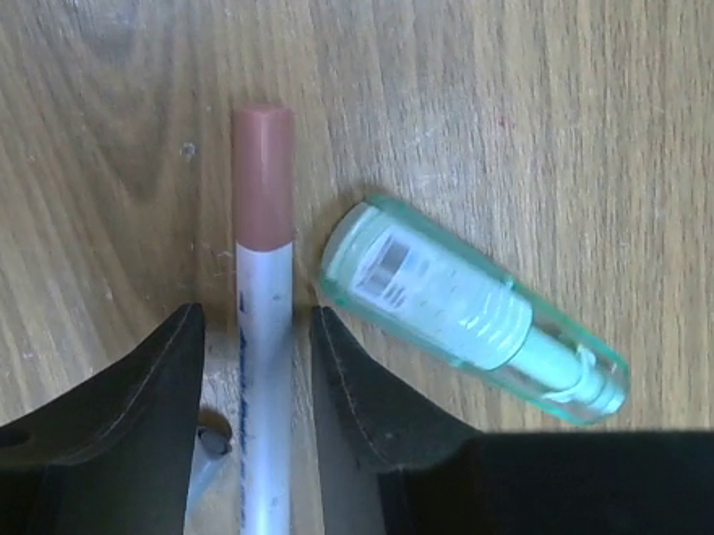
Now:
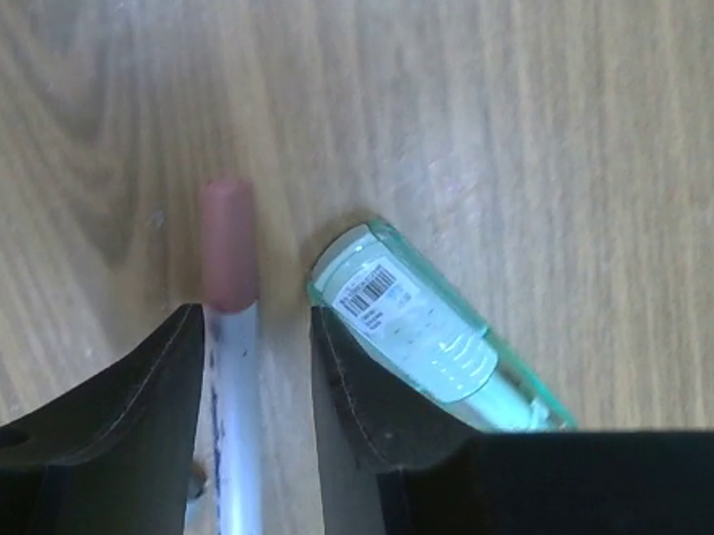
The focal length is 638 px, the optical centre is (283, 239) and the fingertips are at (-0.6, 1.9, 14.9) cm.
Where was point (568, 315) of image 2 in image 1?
[618, 265]
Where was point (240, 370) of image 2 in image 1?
[271, 315]
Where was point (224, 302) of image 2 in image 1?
[257, 239]
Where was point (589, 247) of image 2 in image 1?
[644, 191]
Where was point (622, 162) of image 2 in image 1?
[682, 101]
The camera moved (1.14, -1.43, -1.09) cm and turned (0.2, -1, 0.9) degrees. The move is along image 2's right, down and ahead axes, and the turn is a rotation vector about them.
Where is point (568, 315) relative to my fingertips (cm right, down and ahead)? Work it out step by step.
Same point in image 1: (618, 265)
Lens distortion: small
Corrected for the turn = (618, 265) rotated by (-0.2, 1, -0.9) degrees = (633, 262)
Disparity in x = 633 − 568 = 65 px
Pixels from centre = 633 − 283 = 350 px
Depth = (focal length × move right − pixels from centre × move ahead) ÷ disparity = (638 × 1.14 − 350 × (-1.09)) ÷ 65 = (727.32 − (-381.5)) ÷ 65 = 1108.82 ÷ 65 = 17.1 cm
Right of the camera = (x − centre x) × depth ÷ focal length = (568 − 283) × 17.1 ÷ 638 = 7.6 cm
Down from the camera = (y − centre y) × depth ÷ focal length = (315 − 239) × 17.1 ÷ 638 = 2.0 cm
From the fingertips = (right, down, depth) − fingertips = (7.6, 2.0, 17.1) − (-0.6, 1.9, 14.9) = (8.2, 0.1, 2.2) cm
Would the fingertips close on that exact spot? no
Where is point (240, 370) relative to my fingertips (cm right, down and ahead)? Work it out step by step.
Same point in image 1: (271, 315)
Lens distortion: small
Corrected for the turn = (271, 315) rotated by (-0.2, 1, -0.9) degrees = (283, 317)
Disparity in y = 317 − 370 = -53 px
Pixels from centre = 317 − 239 = 78 px
Depth = (focal length × move down − pixels from centre × move ahead) ÷ disparity = (638 × (-1.43) − 78 × (-1.09)) ÷ (-53) = (-912.34 − (-85.02)) ÷ (-53) = -827.32 ÷ (-53) = 15.6 cm
Right of the camera = (x − centre x) × depth ÷ focal length = (240 − 283) × 15.6 ÷ 638 = -1.1 cm
Down from the camera = (y − centre y) × depth ÷ focal length = (370 − 239) × 15.6 ÷ 638 = 3.2 cm
From the fingertips = (right, down, depth) − fingertips = (-1.1, 3.2, 15.6) − (-0.6, 1.9, 14.9) = (-0.5, 1.3, 0.7) cm
Would the fingertips close on that exact spot? maybe
